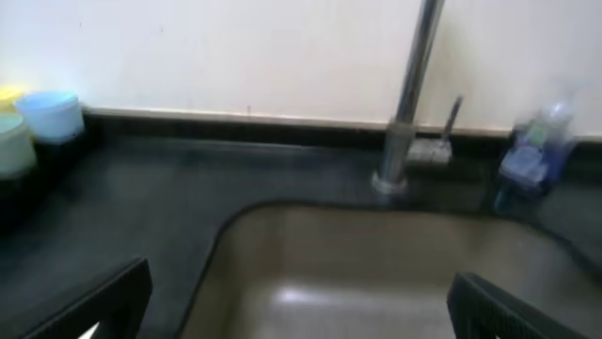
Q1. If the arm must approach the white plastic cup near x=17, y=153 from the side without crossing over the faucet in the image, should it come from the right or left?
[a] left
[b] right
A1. [a] left

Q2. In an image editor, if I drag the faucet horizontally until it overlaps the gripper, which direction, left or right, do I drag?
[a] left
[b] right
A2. [a] left

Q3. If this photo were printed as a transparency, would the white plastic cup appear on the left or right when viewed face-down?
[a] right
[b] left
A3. [a] right

